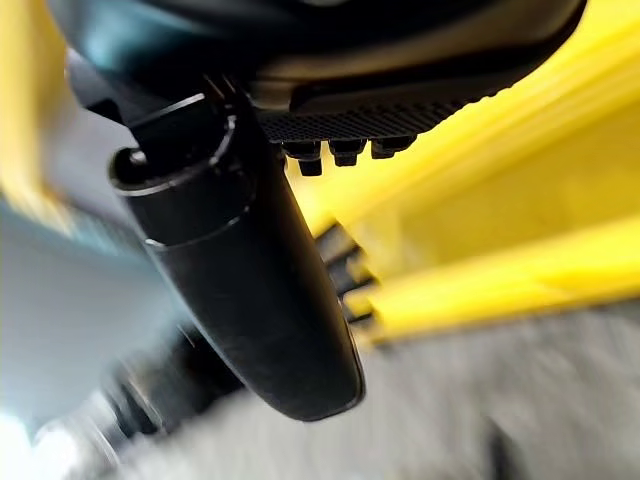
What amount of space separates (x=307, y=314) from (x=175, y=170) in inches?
1.60

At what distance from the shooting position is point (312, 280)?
2.71 inches

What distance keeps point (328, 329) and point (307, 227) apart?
0.026m

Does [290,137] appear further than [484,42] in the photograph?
Yes

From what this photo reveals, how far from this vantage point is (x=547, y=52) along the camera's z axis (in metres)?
0.052

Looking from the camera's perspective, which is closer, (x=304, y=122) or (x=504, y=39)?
(x=504, y=39)

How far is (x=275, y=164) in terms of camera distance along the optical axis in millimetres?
61

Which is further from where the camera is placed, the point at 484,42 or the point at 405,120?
the point at 405,120

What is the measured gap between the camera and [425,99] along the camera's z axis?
6.3 centimetres

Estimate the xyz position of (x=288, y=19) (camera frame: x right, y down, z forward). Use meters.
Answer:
(-0.004, -0.033, 0.044)

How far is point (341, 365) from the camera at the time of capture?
0.264 ft

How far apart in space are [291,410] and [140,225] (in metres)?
0.064

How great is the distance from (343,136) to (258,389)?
0.233 feet

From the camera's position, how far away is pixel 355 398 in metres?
0.089

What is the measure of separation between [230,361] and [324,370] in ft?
0.078

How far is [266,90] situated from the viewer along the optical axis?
57mm

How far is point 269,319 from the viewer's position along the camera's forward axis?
6.8 cm

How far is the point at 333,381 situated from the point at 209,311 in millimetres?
39

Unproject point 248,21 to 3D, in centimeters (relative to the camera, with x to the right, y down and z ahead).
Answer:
(-1.0, -3.3, 4.3)

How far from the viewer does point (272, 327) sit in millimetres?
69

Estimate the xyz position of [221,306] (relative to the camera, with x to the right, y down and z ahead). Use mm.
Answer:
(-21, 12, 65)
